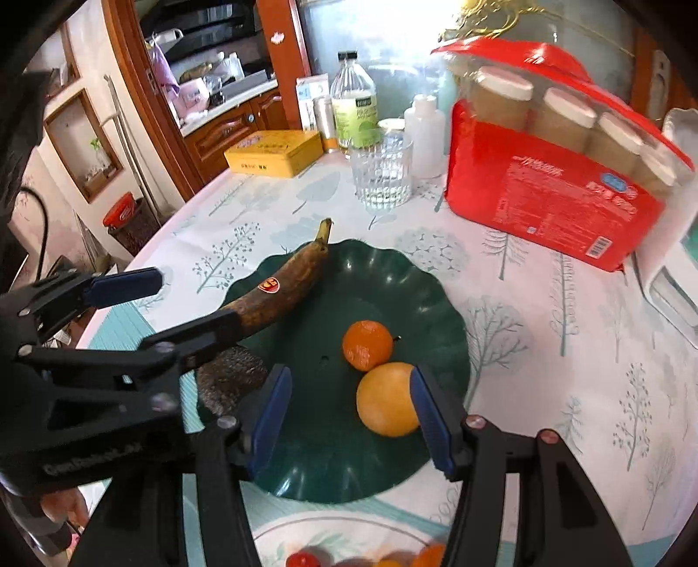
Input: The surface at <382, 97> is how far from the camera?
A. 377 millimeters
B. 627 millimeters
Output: A
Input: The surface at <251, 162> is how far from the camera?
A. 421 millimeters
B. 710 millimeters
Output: A
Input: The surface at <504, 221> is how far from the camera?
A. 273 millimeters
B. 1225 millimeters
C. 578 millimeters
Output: A
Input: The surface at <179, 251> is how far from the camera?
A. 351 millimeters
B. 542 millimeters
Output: A
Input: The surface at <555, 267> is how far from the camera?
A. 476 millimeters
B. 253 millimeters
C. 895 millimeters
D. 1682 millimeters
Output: B
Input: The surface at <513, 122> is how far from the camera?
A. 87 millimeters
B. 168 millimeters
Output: B
